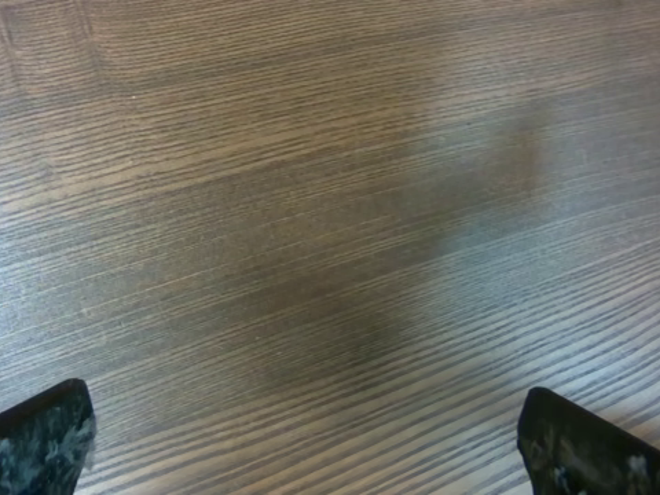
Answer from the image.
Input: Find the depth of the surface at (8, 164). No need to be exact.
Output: about 0.20 m
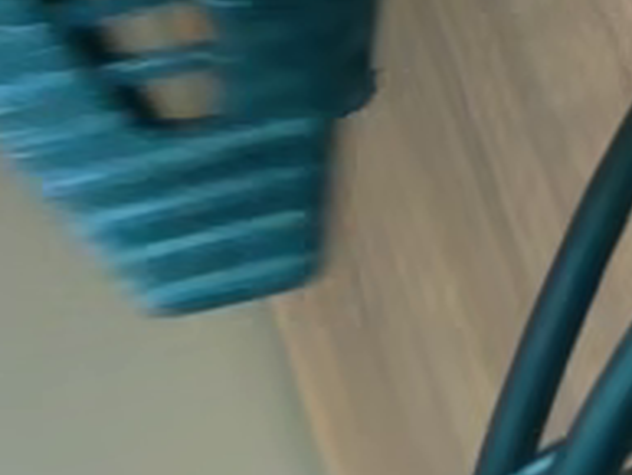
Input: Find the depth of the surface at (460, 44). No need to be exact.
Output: about 0.56 m
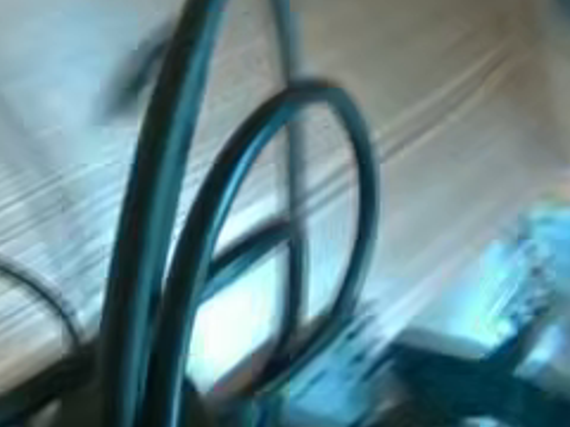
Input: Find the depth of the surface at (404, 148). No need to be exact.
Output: about 0.70 m
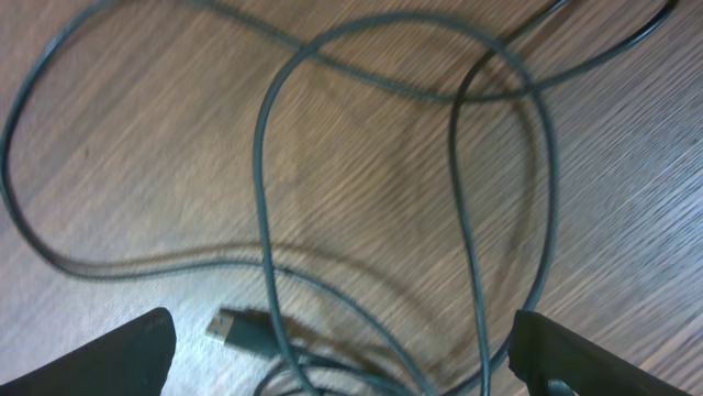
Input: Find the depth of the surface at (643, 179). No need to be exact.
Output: about 0.16 m
